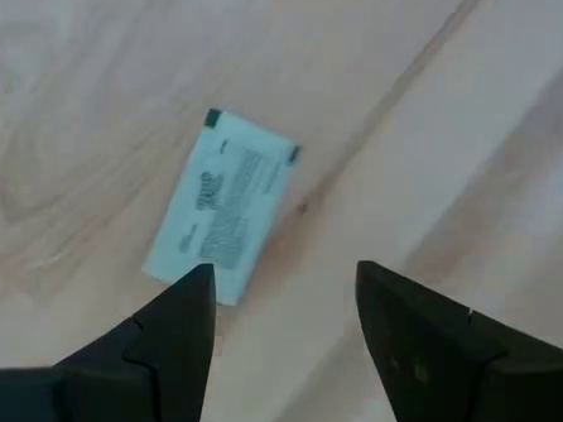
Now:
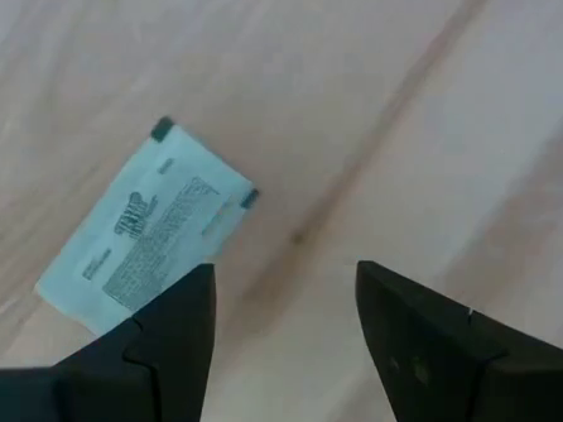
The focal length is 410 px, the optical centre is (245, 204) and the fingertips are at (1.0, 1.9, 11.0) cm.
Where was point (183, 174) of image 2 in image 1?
[238, 149]
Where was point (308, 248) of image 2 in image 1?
[317, 214]
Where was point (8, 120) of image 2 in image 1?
[73, 100]
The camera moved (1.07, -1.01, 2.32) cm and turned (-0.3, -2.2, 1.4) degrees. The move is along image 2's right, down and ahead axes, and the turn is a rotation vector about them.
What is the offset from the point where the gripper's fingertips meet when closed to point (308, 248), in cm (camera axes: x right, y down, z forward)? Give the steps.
In image 1: (317, 214)
Lens distortion: small
With the camera's turn undone = (317, 214) rotated by (0.3, 2.2, -1.4) degrees = (334, 210)
Shift in y = 210 - 248 = -38 px
Pixels from centre = 210 - 204 = 6 px
Depth = (focal length * move down - pixels from centre * move ahead) / shift = (410 * (-1.01) - 6 * 2.32) / (-38) = (-414.1 - 13.92) / (-38) = -428.02 / (-38) = 11.3 cm
Right of the camera = (x - centre x) * depth / focal length = (308 - 245) * 11.3 / 410 = 1.7 cm
Down from the camera = (y - centre y) * depth / focal length = (248 - 204) * 11.3 / 410 = 1.2 cm
From the fingertips = (right, down, depth) - fingertips = (1.7, 1.2, 11.3) - (1.0, 1.9, 11.0) = (0.7, -0.7, 0.3) cm
Would the fingertips close on that exact spot? maybe
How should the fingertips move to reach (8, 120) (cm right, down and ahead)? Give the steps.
In image 1: (73, 100)
Lens distortion: small
With the camera's turn undone = (73, 100) rotated by (0.3, 2.2, -1.4) degrees = (89, 103)
Shift in x = 89 - 8 = 81 px
Pixels from centre = 89 - 245 = -156 px
Depth = (focal length * move right - pixels from centre * move ahead) / shift = (410 * 1.07 - (-156) * 2.32) / 81 = (438.7 - (-361.92)) / 81 = 800.62 / 81 = 9.9 cm
Right of the camera = (x - centre x) * depth / focal length = (8 - 245) * 9.9 / 410 = -5.7 cm
Down from the camera = (y - centre y) * depth / focal length = (120 - 204) * 9.9 / 410 = -2.0 cm
From the fingertips = (right, down, depth) - fingertips = (-5.7, -2.0, 9.9) - (1.0, 1.9, 11.0) = (-6.7, -3.9, -1.1) cm
Would the fingertips close on that exact spot? no
